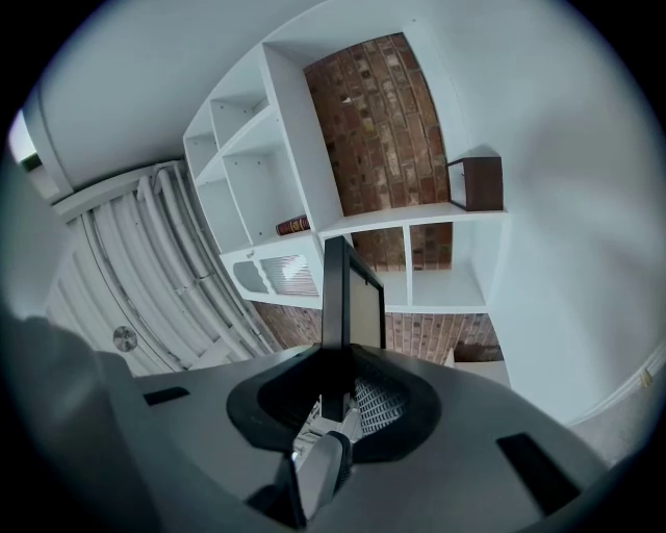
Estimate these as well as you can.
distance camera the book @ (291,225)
57.5 centimeters.
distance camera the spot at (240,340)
154.4 centimeters.
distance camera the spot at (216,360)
127.8 centimeters.
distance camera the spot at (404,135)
46.2 centimeters.
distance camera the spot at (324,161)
52.1 centimeters.
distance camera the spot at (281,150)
59.4 centimeters.
